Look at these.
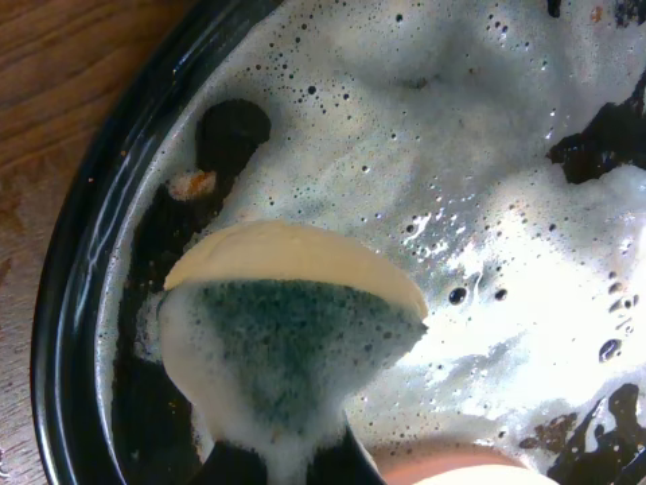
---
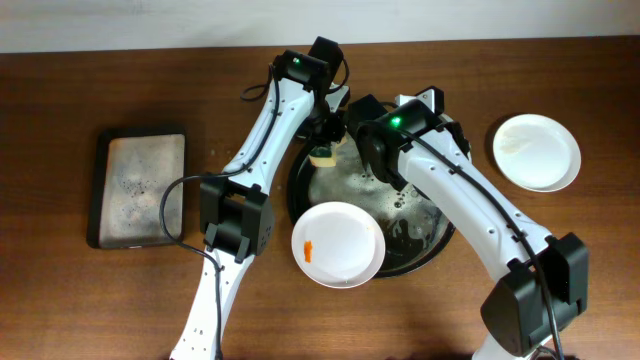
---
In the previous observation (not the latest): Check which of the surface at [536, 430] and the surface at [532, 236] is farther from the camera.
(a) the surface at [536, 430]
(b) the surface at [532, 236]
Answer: a
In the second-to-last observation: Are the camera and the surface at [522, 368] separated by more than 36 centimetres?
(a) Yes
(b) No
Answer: b
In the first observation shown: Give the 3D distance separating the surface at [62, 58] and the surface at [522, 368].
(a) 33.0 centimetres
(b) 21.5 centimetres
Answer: b
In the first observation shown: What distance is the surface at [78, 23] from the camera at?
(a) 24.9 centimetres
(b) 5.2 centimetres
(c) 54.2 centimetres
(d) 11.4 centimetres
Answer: d
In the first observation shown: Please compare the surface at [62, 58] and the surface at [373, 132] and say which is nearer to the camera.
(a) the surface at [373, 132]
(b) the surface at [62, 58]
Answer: b
